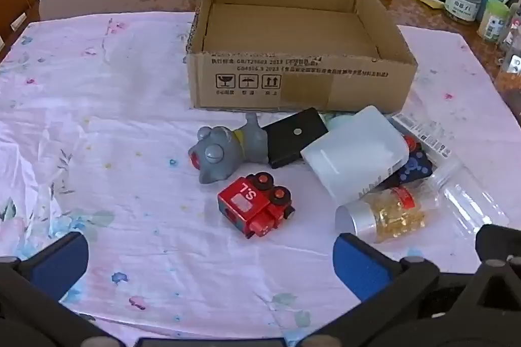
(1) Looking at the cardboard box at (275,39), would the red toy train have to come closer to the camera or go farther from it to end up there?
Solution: farther
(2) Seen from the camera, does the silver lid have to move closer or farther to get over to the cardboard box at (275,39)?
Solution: farther
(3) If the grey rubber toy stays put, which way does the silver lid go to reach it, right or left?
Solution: left
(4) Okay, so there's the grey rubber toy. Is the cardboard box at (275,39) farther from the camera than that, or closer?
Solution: farther
